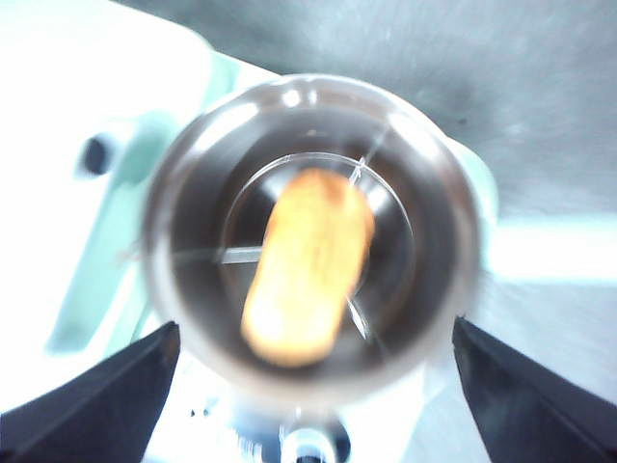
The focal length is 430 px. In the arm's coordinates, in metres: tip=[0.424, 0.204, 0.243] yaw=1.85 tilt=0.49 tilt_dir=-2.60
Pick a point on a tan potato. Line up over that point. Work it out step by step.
Tan potato: pixel (306, 267)
Spot straight below the gripper: (339, 311)
Offset right in the image ≈ -0.015 m
Offset up in the image ≈ 0.020 m
Image right, in the arm's axes = (cos(yaw), sin(yaw)) = (cos(1.85), sin(1.85)) = (-0.276, 0.961)
Image up, in the arm's axes = (-sin(yaw), cos(yaw)) = (-0.961, -0.276)
Move = offset right × image right + offset up × image up = -0.015 × (-0.276, 0.961) + 0.020 × (-0.961, -0.276) = (-0.015, -0.020) m
Goal = tip + move = (0.424, 0.204) + (-0.015, -0.020) = (0.409, 0.184) m
Distance to move = √((-0.015)² + (-0.020)²) = 0.025 m
Lined up already (within 0.02 m)? 0.025 ≥ 0.02, so no
